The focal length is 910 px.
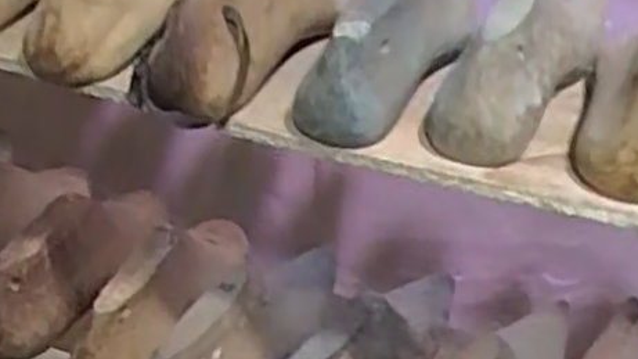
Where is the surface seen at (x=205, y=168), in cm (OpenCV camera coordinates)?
(-12.4, -1.2, 99.5)

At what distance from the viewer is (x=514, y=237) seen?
97.4 cm

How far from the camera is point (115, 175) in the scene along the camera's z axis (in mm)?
1046

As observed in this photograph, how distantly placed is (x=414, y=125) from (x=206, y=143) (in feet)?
1.518

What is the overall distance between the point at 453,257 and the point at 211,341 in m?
0.471

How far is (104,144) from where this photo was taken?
1007 mm

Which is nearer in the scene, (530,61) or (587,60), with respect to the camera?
(530,61)

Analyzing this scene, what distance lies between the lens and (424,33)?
20.43 inches

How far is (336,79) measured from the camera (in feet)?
1.530

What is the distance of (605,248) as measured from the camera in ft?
3.251

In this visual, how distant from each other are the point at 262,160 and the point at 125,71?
469mm

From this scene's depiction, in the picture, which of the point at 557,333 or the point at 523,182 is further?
the point at 557,333

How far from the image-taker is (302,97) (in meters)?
0.485

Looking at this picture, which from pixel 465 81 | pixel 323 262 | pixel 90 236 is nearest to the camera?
pixel 465 81

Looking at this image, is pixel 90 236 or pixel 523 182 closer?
pixel 523 182

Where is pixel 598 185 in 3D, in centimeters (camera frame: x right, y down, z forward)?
(13.4, 0.3, 44.4)

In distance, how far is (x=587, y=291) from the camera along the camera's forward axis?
1.057 m

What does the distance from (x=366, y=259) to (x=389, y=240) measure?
58 mm

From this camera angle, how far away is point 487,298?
108.1cm

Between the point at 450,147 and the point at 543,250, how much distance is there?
0.563 m

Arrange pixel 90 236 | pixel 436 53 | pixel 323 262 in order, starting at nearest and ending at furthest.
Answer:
1. pixel 436 53
2. pixel 90 236
3. pixel 323 262

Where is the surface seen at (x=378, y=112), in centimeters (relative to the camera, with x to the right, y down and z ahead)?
(3.0, -3.3, 45.7)

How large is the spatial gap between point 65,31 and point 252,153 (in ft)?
1.557
